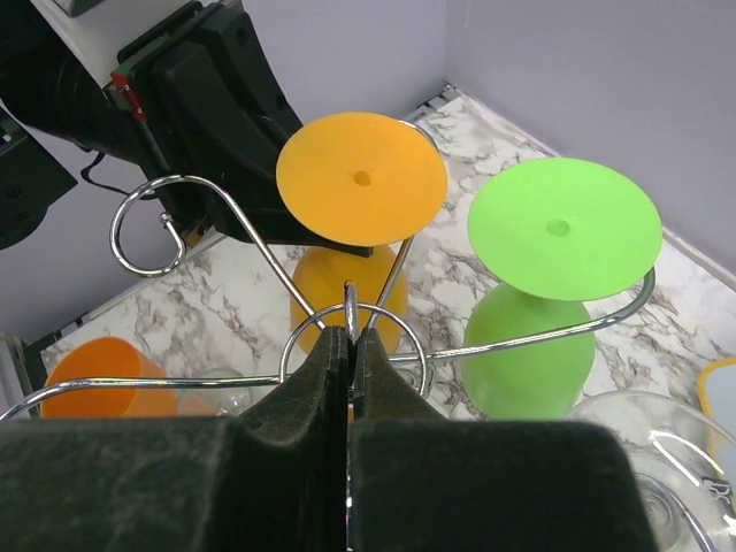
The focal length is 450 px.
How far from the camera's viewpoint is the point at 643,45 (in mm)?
452

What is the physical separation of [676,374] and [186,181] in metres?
0.504

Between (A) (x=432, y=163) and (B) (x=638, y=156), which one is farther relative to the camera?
(B) (x=638, y=156)

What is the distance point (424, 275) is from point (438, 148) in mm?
215

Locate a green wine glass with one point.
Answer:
(531, 368)

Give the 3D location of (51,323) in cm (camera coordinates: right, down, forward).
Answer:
(-43.3, 6.0, 60.2)

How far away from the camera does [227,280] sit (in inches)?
23.10

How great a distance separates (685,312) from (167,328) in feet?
2.007

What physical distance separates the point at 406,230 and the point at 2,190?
19.3 centimetres

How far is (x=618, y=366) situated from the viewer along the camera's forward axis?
478mm

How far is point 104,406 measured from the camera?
0.399 meters

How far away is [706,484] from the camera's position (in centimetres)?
39.9

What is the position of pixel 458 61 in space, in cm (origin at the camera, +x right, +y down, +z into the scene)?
(13.6, -34.2, 70.3)

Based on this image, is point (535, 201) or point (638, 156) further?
point (638, 156)

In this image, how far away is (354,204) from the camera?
0.611 ft

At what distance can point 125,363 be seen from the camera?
1.286ft

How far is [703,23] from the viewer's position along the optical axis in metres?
0.398

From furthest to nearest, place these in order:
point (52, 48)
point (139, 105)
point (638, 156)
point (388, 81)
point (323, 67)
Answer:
point (388, 81) → point (323, 67) → point (638, 156) → point (52, 48) → point (139, 105)
